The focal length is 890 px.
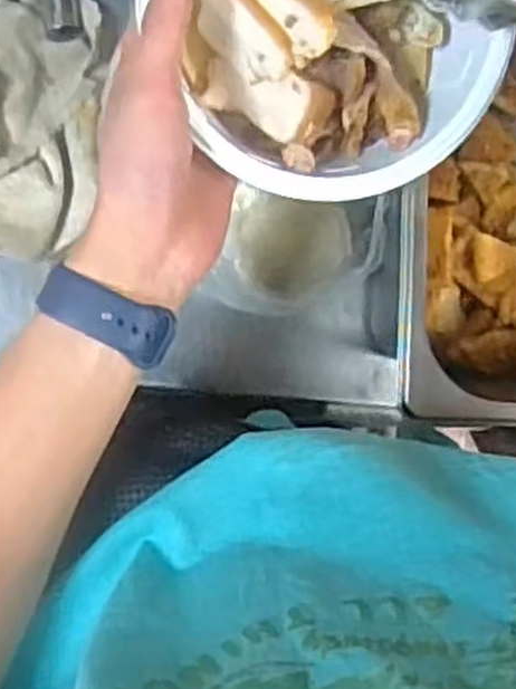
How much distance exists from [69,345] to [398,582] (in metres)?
0.161

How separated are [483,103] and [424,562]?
20.3 centimetres

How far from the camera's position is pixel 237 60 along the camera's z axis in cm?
39.3

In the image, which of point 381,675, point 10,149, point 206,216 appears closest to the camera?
point 381,675

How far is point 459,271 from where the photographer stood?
0.596 m

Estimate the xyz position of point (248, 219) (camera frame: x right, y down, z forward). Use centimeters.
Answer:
(-0.6, -7.9, 55.6)

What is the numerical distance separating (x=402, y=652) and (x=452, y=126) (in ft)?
0.744

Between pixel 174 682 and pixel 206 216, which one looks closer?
pixel 174 682

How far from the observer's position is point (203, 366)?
62.5cm

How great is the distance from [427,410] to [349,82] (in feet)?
0.607

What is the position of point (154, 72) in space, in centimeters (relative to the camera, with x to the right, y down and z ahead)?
(-4.2, -11.0, 35.1)

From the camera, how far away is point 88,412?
36.8cm

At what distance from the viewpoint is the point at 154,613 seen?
364mm

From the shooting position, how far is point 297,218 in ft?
1.821

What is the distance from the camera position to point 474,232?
0.591 meters

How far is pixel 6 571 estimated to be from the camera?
0.354m

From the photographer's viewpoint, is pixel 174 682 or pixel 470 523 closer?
pixel 174 682

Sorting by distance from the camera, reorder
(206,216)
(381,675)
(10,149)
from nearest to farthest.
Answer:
(381,675), (206,216), (10,149)

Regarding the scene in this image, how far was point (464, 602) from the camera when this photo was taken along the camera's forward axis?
351mm

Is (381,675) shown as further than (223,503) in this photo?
No

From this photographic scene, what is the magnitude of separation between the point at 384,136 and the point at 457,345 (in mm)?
216

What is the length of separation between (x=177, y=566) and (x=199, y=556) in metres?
0.010

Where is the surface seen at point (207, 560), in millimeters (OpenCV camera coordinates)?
(-22, 92, 394)
